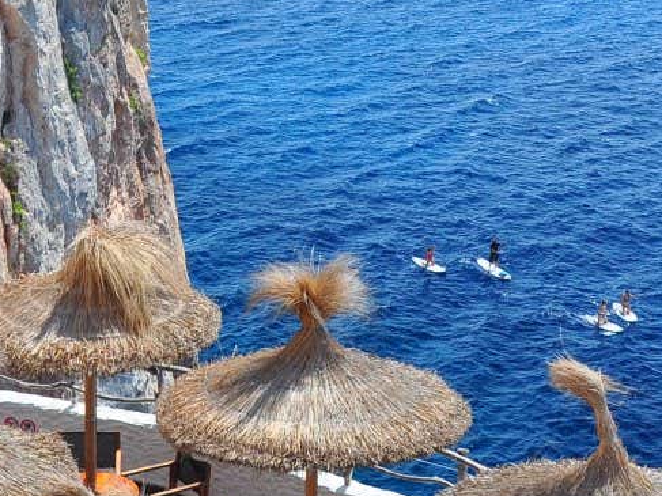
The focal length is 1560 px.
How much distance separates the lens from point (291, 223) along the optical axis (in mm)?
50875

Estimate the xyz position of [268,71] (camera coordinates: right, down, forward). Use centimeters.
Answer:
(-277, -786, 6945)

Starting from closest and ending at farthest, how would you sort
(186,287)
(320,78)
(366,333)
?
1. (186,287)
2. (366,333)
3. (320,78)

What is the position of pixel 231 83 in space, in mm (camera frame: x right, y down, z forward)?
(-4275, -7117, 67622)

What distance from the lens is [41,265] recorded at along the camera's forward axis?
1394 inches

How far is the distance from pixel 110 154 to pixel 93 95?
7.72ft

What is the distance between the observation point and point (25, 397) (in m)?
17.7

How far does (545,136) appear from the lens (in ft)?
199

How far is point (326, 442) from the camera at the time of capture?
522 inches

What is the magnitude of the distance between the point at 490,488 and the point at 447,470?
86.0 ft

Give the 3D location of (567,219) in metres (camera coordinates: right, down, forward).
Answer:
(7.85, -0.95, 51.58)

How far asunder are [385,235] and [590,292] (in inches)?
295

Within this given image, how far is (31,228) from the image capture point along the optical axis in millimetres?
34882

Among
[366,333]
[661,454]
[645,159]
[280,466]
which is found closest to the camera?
[280,466]

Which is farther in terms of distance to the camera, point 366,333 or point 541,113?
point 541,113

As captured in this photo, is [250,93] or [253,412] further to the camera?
[250,93]

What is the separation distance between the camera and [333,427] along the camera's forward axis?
1336 centimetres

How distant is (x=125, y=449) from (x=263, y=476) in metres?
1.96

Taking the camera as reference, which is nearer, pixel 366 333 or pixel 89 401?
pixel 89 401

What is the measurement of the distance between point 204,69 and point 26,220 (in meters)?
35.3

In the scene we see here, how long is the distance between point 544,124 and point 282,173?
12247 mm

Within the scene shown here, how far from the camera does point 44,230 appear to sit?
3560 centimetres

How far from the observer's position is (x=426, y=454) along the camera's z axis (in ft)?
44.9
